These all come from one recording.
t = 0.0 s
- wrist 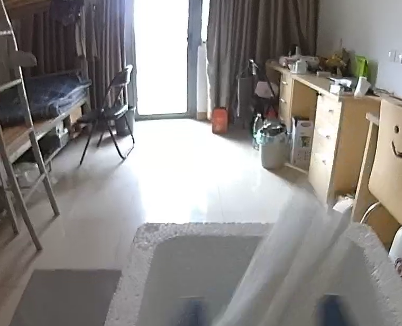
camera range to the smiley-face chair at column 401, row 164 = 1.01 m
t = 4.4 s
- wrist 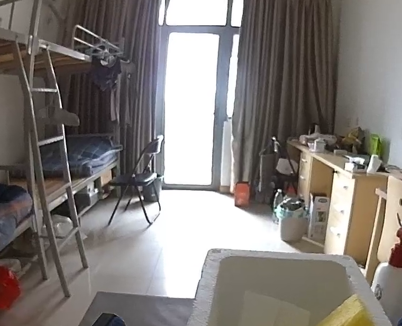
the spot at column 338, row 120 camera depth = 3.45 m
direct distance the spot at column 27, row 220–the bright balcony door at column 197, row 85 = 2.63 m
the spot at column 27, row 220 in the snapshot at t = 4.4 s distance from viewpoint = 1.68 m
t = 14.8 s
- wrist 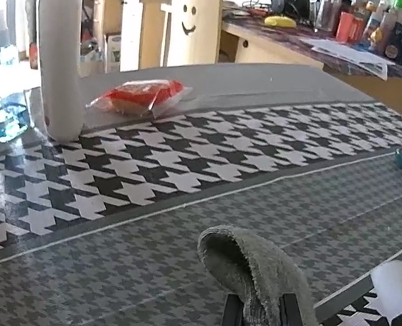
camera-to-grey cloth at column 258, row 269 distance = 0.11 m
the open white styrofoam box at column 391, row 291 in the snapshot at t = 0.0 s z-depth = 0.15 m
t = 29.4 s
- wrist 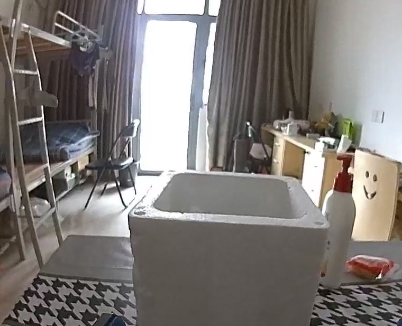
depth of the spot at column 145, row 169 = 4.01 m
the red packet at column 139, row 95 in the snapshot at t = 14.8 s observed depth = 0.31 m
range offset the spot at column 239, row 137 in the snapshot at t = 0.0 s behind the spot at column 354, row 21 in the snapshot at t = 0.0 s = 0.75 m
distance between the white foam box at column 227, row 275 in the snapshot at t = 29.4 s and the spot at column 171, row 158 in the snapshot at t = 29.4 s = 3.77 m
